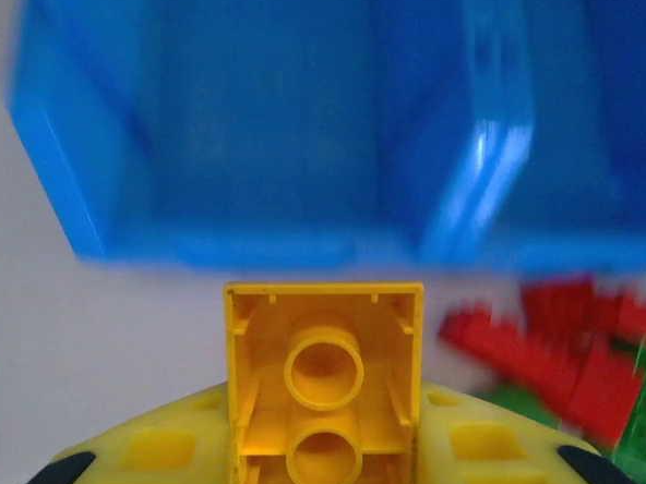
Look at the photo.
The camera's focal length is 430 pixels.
From this vantage point, how far off is the tray seen at 274,125, in inches? Return JSON.
=> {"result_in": 9.7}
From this vantage point, how far off is point 288,44, in inches? Return JSON.
=> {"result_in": 10.1}
From this vantage point, how far off is the yellow brick seen at 323,392, in inches? Return JSON.
=> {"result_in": 2.9}
From this vantage point, how far off is point 49,7, in inches? Return JSON.
=> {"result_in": 5.3}
From this vantage point, how far off is point 21,279, in inches? Return JSON.
=> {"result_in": 8.4}
From this vantage point, how far off is point 394,331, in inches? Return JSON.
=> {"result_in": 3.2}
I wonder if point 335,307 is further away from the camera than point 172,132. Return JSON.
=> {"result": false}
